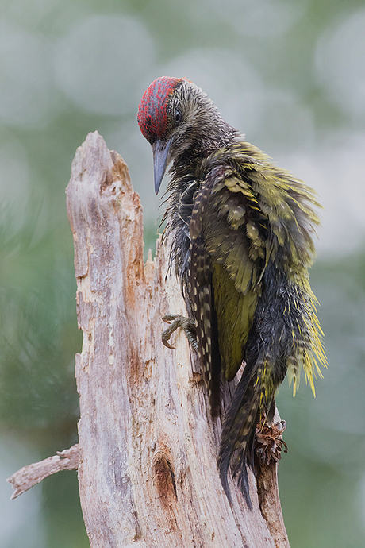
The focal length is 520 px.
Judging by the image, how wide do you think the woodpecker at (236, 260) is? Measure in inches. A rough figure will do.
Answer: 3
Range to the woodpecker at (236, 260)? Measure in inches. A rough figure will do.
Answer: 12
